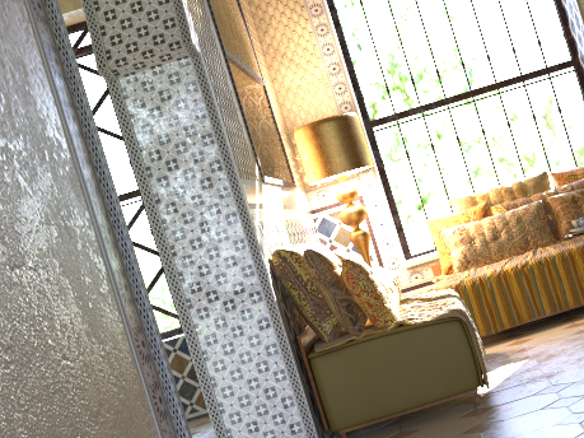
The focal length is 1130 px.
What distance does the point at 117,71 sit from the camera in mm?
8249

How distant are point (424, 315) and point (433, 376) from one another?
55 cm

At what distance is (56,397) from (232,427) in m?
4.80

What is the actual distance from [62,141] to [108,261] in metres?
0.49

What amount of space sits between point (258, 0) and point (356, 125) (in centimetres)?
215

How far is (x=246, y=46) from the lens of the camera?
11.6 metres

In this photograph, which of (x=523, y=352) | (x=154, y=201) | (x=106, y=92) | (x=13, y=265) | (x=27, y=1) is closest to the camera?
(x=13, y=265)

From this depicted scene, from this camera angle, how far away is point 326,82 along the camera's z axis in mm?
13179

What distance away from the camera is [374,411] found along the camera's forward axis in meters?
8.50

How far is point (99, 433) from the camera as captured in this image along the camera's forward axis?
151 inches

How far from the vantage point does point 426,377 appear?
8.45m

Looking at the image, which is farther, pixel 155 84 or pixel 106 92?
pixel 106 92

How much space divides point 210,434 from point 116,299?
7440 millimetres

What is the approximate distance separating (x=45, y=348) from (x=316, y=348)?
5.14 meters

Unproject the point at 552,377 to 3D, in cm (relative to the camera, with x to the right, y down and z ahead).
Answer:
(204, 124, 867)

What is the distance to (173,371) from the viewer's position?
13400mm

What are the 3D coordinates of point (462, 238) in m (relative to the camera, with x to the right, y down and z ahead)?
(1.87, 0.22, 12.25)

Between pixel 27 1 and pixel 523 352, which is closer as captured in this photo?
pixel 27 1

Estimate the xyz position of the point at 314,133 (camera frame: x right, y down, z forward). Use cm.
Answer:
(25, -91, 1206)

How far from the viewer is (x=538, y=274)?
11.6 m

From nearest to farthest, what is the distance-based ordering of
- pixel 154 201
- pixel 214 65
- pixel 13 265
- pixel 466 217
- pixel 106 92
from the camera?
pixel 13 265 < pixel 154 201 < pixel 214 65 < pixel 466 217 < pixel 106 92

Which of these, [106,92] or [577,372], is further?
[106,92]

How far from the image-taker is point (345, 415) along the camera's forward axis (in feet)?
28.0
